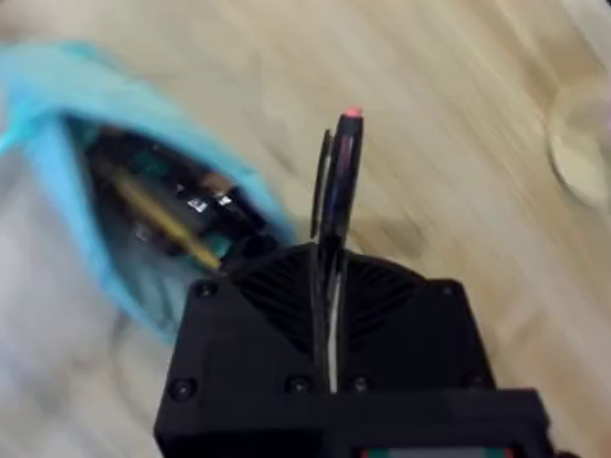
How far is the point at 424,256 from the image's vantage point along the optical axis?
1.244ft

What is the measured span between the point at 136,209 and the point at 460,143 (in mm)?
257

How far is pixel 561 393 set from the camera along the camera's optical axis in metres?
0.399

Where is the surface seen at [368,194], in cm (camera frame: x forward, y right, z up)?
(37.2, 5.1, 2.8)

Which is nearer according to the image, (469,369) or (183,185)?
(469,369)

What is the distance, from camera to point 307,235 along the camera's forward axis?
0.365 metres

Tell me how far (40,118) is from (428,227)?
0.279 m

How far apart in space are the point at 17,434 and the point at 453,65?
1.421 ft

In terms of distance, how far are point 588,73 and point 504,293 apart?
0.687 ft

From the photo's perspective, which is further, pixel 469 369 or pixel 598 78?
pixel 598 78

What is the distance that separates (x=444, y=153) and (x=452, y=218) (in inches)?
2.14

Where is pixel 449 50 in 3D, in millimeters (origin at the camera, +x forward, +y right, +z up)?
(381, 120, 149)

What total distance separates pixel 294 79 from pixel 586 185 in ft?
0.868

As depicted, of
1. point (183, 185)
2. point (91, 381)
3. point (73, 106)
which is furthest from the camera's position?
point (91, 381)

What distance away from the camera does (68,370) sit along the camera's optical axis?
1.123ft

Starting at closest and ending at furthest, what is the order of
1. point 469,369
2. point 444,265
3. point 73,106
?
point 469,369 < point 73,106 < point 444,265

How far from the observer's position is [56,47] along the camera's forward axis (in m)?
0.316

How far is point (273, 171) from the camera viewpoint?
361mm

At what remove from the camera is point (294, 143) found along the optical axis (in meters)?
0.363

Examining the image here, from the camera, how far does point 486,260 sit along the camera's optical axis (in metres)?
0.387

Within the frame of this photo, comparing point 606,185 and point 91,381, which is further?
point 606,185

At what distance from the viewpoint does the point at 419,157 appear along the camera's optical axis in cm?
37.8

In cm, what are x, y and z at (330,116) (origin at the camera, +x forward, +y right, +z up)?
(36.7, 2.0, 8.9)
